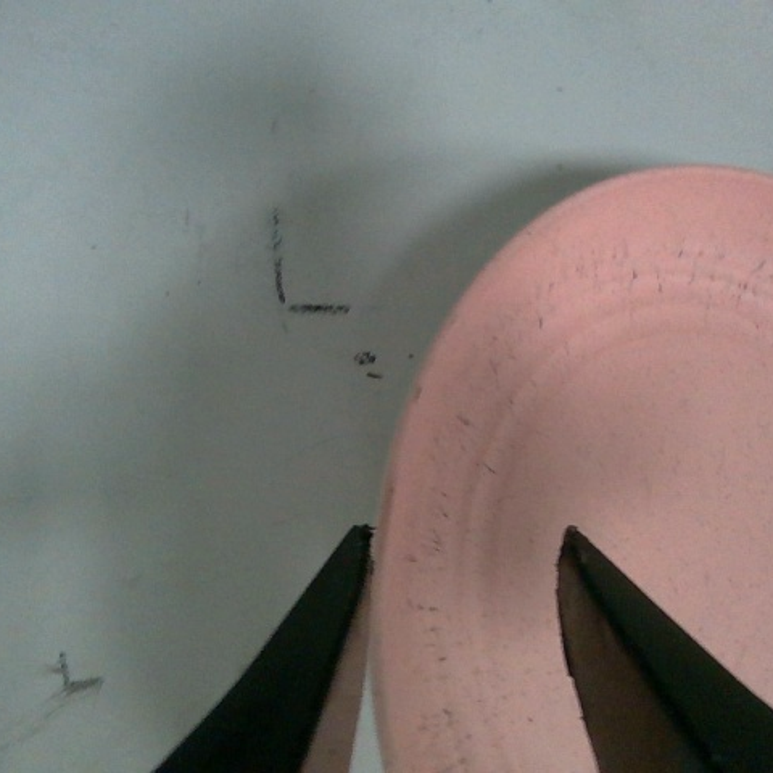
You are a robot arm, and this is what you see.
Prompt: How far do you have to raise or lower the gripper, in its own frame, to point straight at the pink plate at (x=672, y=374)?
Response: down: 2.0 centimeters

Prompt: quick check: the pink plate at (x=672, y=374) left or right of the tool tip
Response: right

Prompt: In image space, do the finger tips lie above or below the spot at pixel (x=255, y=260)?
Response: below

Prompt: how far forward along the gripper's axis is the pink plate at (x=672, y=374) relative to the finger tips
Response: ~9.0 centimeters

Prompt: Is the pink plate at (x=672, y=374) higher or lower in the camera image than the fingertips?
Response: higher

